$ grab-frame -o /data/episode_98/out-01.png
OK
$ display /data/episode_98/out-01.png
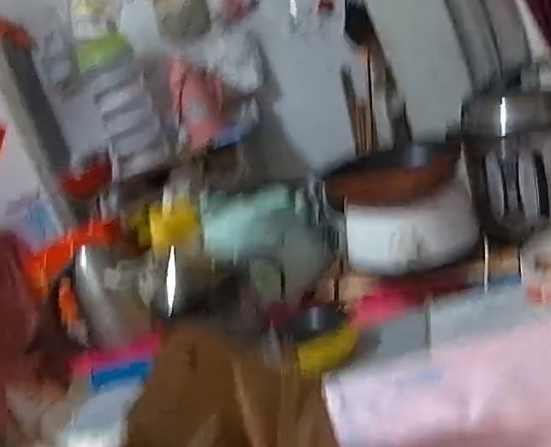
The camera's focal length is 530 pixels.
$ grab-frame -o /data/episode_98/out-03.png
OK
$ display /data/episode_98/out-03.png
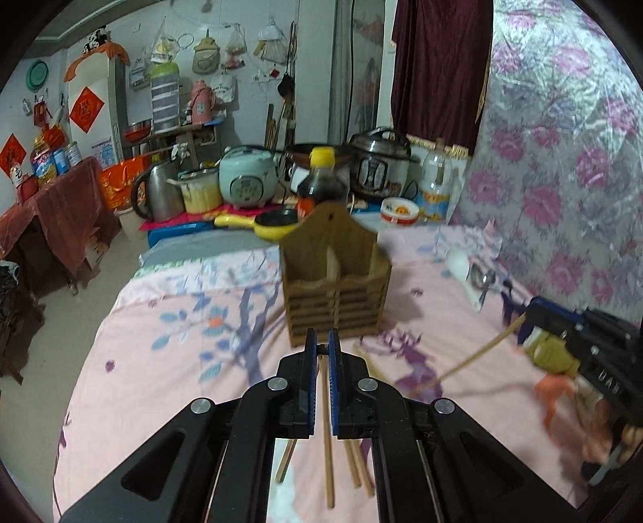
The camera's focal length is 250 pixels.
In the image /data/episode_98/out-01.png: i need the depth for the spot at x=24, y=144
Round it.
Around 223 centimeters

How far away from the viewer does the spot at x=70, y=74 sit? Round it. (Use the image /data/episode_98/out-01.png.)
Around 244 centimeters

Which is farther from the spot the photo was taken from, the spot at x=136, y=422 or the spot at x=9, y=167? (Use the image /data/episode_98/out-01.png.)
The spot at x=9, y=167

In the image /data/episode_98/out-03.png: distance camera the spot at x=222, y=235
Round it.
Around 71 centimeters

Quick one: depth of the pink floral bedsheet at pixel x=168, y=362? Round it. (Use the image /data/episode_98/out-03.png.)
Around 31 centimeters

